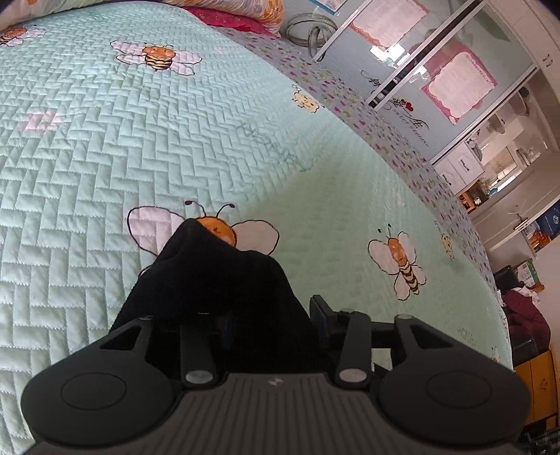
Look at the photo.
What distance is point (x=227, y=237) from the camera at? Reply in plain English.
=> 24.2cm.
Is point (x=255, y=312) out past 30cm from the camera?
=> no
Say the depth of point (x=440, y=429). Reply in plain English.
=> Roughly 3.5cm.
